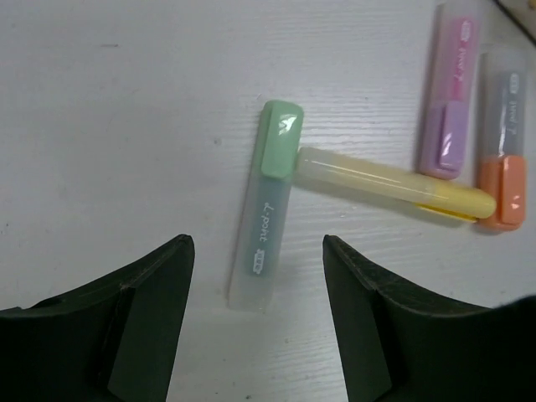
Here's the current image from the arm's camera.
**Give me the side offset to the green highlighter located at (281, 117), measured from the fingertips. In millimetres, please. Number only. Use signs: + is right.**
13

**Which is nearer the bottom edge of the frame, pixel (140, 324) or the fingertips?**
pixel (140, 324)

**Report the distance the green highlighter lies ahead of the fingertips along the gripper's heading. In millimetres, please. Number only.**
76

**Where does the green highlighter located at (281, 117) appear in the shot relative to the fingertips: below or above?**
above

